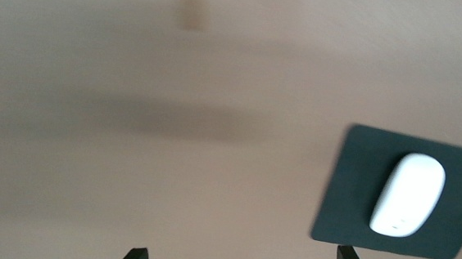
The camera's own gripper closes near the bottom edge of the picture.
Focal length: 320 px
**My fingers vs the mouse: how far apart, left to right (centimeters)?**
right 17.0 cm

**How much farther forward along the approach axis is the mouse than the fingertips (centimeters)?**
approximately 18.1 cm

